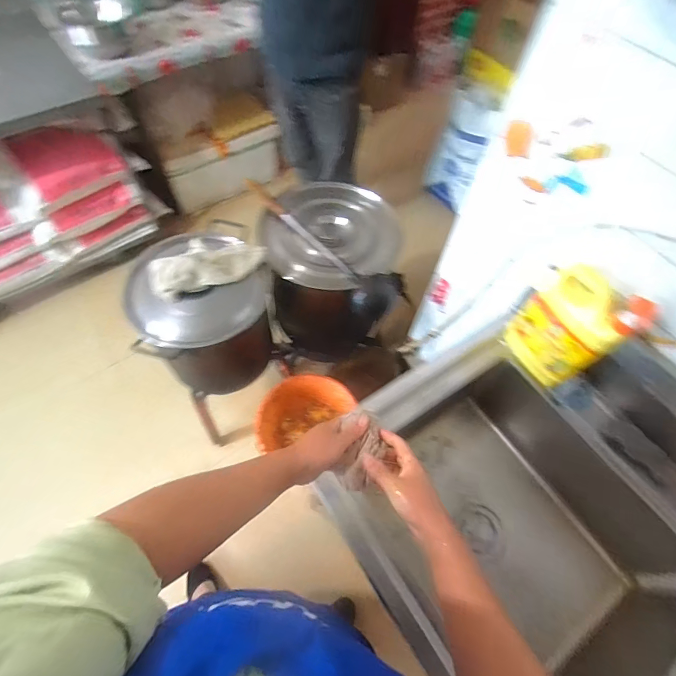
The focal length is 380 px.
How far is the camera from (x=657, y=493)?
0.683m

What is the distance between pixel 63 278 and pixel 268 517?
1.342 m

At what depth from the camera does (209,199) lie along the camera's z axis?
195.5 cm

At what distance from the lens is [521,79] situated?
635mm

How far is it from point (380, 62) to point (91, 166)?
155.5 cm

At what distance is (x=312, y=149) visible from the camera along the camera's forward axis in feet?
4.929

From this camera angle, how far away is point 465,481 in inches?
34.29

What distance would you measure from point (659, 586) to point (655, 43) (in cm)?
91.6

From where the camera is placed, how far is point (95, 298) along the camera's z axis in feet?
5.735

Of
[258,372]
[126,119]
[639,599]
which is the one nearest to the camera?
[639,599]

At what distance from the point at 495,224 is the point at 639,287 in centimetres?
28.9

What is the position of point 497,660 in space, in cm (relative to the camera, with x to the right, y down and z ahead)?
(14.2, 28.8, 34.3)

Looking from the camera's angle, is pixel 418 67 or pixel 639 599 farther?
pixel 418 67

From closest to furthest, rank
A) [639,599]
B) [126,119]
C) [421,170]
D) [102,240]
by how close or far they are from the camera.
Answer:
[639,599], [126,119], [102,240], [421,170]

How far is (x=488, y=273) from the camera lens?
914 millimetres

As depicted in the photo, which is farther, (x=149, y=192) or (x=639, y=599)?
(x=149, y=192)

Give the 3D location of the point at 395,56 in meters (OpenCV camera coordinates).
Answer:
(0.312, -1.522, 2.078)

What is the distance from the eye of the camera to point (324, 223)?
1.060m

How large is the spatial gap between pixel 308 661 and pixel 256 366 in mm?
924

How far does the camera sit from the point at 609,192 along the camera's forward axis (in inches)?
23.92

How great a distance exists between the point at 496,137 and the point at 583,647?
3.242 feet

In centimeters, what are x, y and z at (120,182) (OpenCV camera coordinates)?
(-86.8, -62.1, 153.3)
